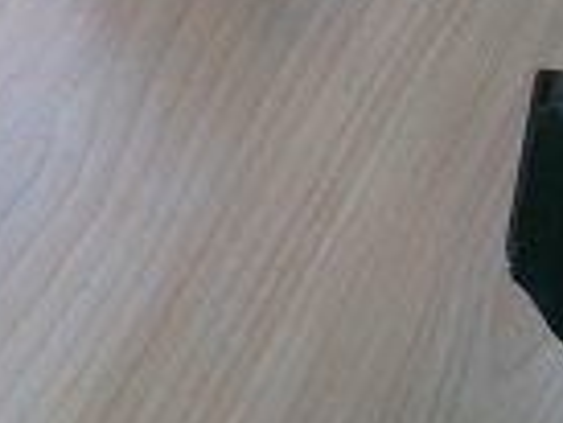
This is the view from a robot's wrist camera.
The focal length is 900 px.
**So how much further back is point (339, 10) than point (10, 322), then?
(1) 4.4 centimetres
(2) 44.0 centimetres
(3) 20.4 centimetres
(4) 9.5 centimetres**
(1)

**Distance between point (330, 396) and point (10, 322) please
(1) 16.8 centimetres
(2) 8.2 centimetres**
(2)

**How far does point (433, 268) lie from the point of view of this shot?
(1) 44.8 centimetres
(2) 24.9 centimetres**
(2)

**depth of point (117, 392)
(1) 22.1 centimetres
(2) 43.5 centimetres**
(1)

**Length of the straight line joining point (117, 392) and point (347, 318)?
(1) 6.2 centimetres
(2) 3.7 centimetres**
(1)

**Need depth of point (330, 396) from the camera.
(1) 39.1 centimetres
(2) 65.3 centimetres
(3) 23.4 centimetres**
(3)

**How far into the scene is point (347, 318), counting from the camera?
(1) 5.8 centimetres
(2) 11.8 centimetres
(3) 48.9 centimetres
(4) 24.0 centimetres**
(4)

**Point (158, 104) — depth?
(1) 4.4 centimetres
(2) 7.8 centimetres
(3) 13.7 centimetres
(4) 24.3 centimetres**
(4)

